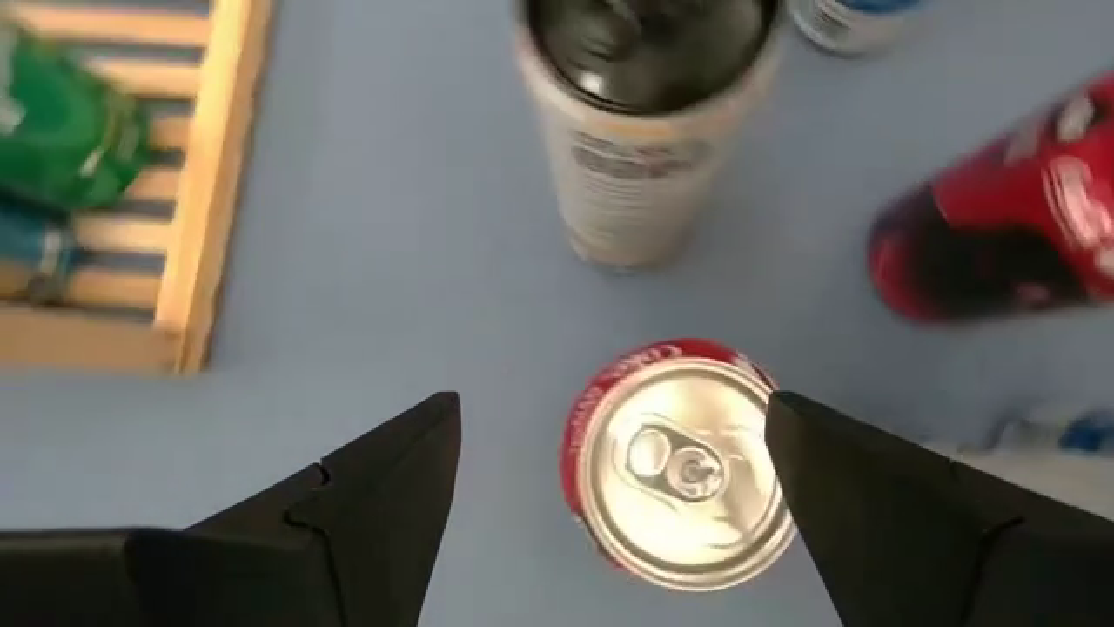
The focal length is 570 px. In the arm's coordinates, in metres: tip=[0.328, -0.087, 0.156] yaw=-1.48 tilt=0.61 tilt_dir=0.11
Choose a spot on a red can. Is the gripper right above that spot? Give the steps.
Red can: pixel (677, 462)
Spot straight below the gripper: (606, 425)
Error right in the picture ≈ 0.015 m
Error up in the picture ≈ -0.008 m
Picture right, in the arm's axes = (cos(yaw), sin(yaw)) = (cos(-1.48), sin(-1.48)) = (0.091, -0.996)
Picture up, in the arm's axes = (-sin(yaw), cos(yaw)) = (0.996, 0.091)
Move = error right × picture right + error up × picture up = 0.015 × (0.091, -0.996) + (-0.008) × (0.996, 0.091) = (-0.007, -0.016) m
Goal = tip + move = (0.328, -0.087) + (-0.007, -0.016) = (0.321, -0.103) m
Length of the move = √((-0.007)² + (-0.016)²) = 0.017 m
Lined up (within 0.02 m)? 0.017 < 0.02, so yes
